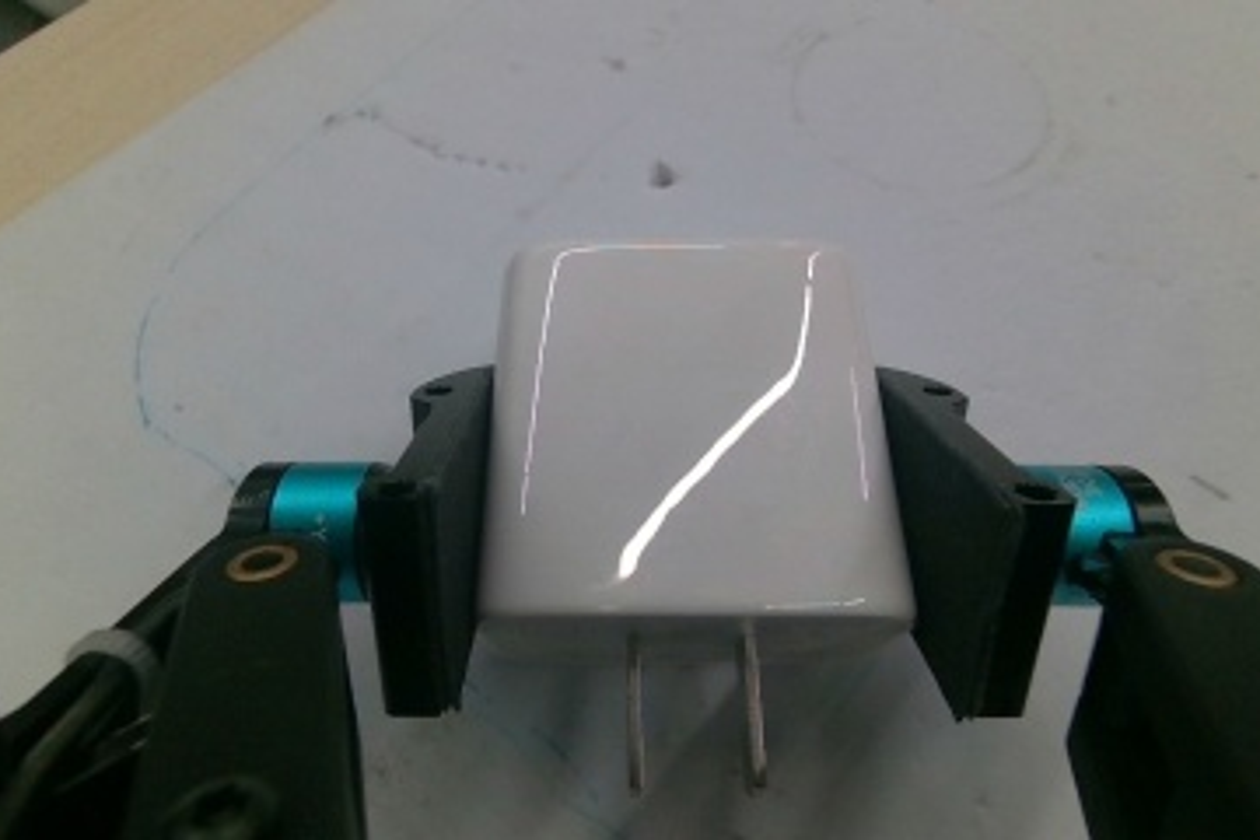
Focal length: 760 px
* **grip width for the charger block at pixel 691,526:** 45 mm.
